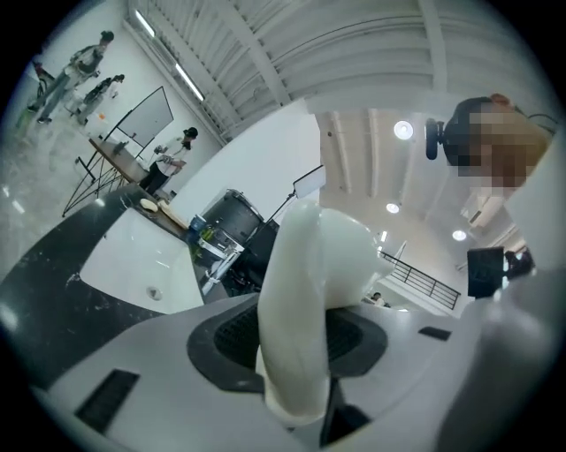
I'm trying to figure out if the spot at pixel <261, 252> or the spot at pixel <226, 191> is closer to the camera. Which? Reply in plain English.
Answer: Between the spot at pixel <261, 252> and the spot at pixel <226, 191>, the one more in the foreground is the spot at pixel <226, 191>.
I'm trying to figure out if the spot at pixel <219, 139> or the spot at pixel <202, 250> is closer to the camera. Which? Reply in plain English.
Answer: Between the spot at pixel <219, 139> and the spot at pixel <202, 250>, the one more in the foreground is the spot at pixel <202, 250>.
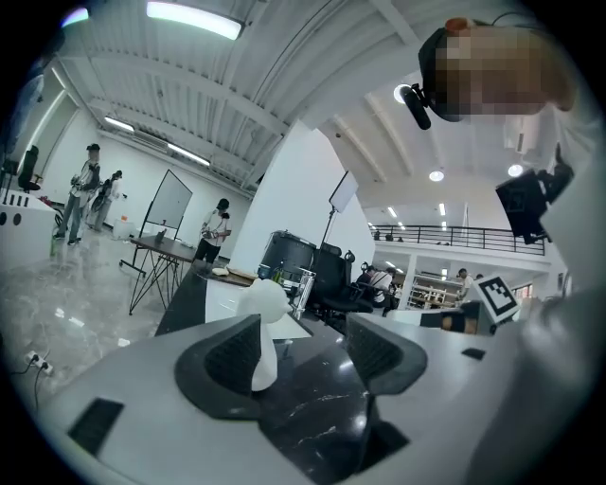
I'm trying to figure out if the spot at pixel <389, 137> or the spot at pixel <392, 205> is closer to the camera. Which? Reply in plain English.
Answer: Between the spot at pixel <389, 137> and the spot at pixel <392, 205>, the one more in the foreground is the spot at pixel <389, 137>.
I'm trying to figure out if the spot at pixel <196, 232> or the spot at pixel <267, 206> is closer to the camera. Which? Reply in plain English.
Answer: Between the spot at pixel <196, 232> and the spot at pixel <267, 206>, the one more in the foreground is the spot at pixel <267, 206>.
